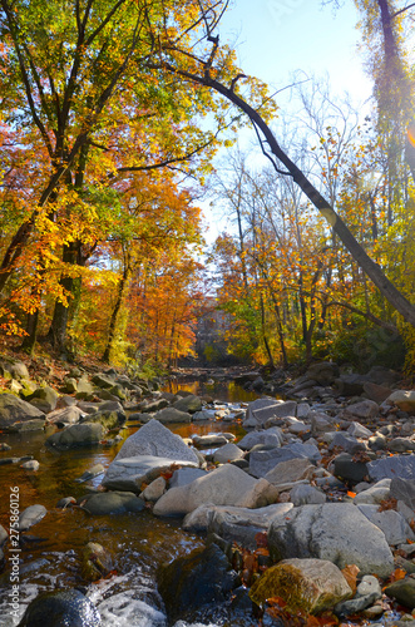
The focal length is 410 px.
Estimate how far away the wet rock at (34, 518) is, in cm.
406.4
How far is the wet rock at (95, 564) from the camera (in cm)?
323.3
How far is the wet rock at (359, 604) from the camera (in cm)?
247.7
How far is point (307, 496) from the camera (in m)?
4.047
